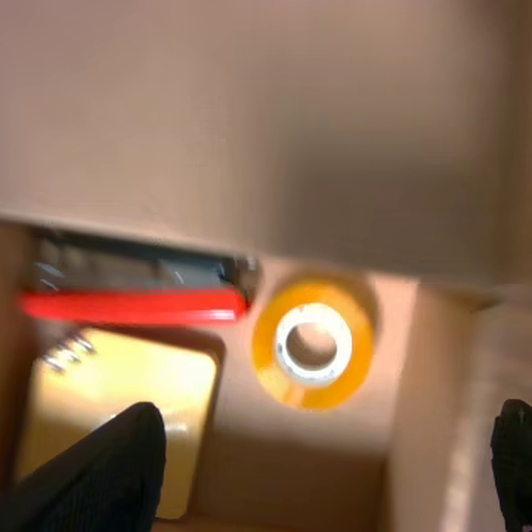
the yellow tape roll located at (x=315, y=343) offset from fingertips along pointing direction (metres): 0.124
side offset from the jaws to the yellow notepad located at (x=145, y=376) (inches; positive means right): -3.3
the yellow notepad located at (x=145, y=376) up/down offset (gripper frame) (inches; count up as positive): -2.7
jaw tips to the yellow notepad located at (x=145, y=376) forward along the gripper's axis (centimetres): 10.9
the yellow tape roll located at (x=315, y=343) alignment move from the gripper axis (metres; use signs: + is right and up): [-0.005, -0.061]
